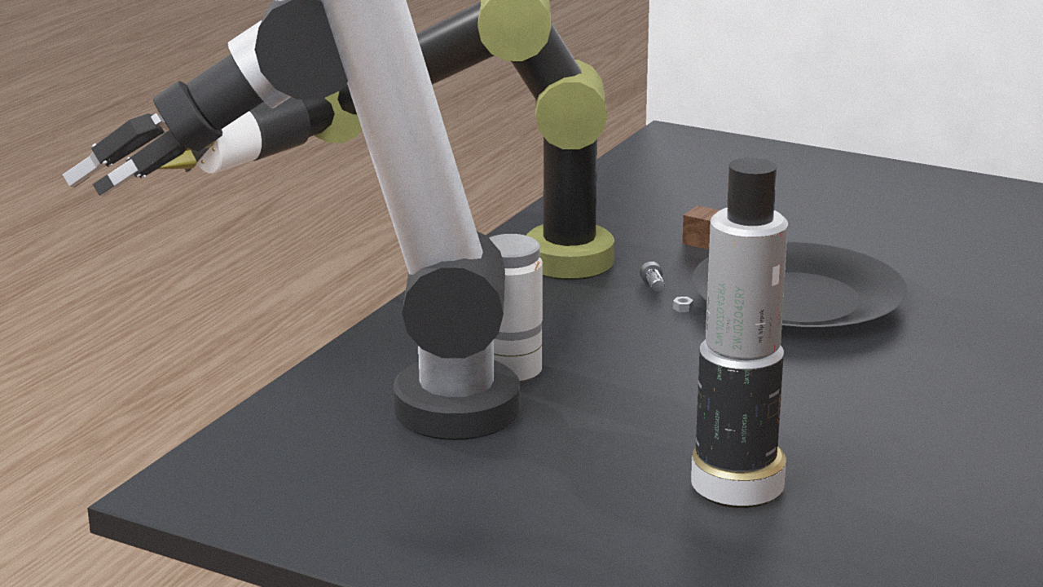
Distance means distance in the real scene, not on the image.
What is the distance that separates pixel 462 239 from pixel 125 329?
2.12 metres

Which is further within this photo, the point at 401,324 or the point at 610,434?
the point at 401,324

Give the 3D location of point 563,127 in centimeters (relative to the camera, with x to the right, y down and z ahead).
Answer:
(4.7, -18.6, 203.8)

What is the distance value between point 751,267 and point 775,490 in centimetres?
22.5

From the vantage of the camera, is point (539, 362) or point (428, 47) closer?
point (539, 362)

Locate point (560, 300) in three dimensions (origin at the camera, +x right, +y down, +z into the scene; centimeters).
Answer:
(4.4, 0.8, 205.5)

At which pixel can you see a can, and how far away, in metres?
(738, 411), 1.594 metres

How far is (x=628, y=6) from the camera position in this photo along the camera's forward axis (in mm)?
5967

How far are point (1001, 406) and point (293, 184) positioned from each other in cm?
285.8

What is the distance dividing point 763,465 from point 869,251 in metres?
0.63

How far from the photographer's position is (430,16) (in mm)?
5862

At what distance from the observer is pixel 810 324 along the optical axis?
1.97 meters

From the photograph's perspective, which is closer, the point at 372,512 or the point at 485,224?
the point at 372,512

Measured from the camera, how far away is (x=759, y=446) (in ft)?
5.29

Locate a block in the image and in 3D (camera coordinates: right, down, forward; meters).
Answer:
(697, 227), at (0.212, -0.080, 2.188)

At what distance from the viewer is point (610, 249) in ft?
6.96

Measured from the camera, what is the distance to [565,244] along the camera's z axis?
83.05 inches

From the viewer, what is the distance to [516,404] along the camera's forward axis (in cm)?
178.0

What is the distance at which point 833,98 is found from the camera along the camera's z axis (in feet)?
8.18
